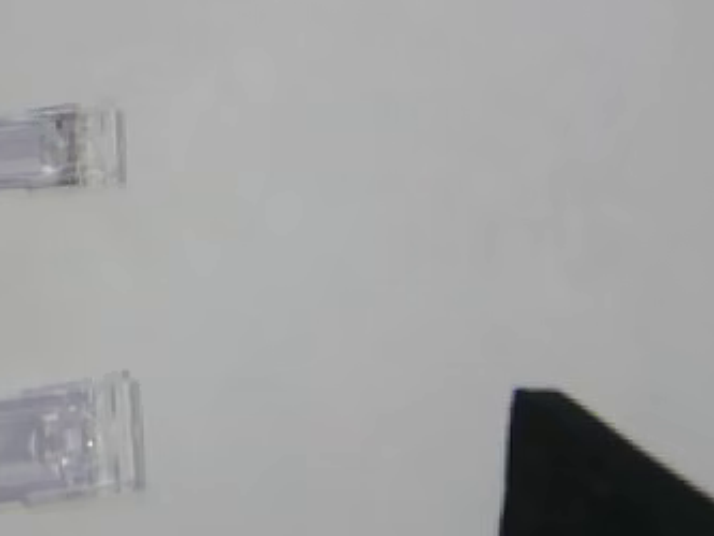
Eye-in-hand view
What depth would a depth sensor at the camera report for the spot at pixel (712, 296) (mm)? 392 millimeters
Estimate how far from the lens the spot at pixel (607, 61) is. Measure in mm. 456 millimeters
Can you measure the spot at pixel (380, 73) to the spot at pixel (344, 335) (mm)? 130 millimeters
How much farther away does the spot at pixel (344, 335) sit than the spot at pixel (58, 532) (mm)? 50 millimeters
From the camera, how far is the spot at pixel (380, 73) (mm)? 442 millimeters
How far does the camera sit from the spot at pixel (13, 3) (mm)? 449 millimeters
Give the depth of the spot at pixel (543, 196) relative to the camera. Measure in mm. 412 millimeters
